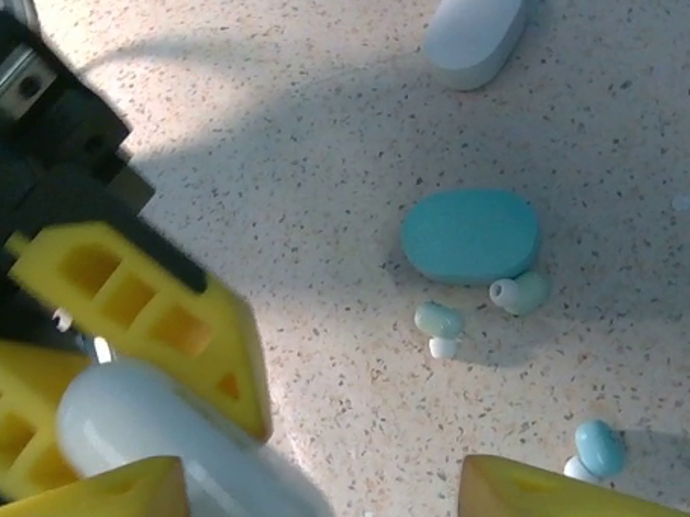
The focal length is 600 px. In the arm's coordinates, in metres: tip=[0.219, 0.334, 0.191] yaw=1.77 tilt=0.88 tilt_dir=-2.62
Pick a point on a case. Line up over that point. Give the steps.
Case: pixel (197, 487)
Spot straight below the gripper: (478, 486)
Gap right in the image ≈ -0.023 m
Gap up in the image ≈ -0.001 m
Image right, in the arm's axes = (cos(yaw), sin(yaw)) = (cos(1.77), sin(1.77)) = (-0.198, 0.980)
Image up, in the arm's axes = (-sin(yaw), cos(yaw)) = (-0.980, -0.198)
Move = gap right * image right + gap up * image up = -0.023 * (-0.198, 0.980) + (-0.001) * (-0.980, -0.198) = (0.006, -0.022) m
Goal = tip + move = (0.219, 0.334) + (0.006, -0.022) = (0.225, 0.312) m
Distance to move = sqrt(0.006^2 + (-0.022)^2) = 0.023 m
Lined up already (within 0.02 m)? 0.023 >= 0.02, so no
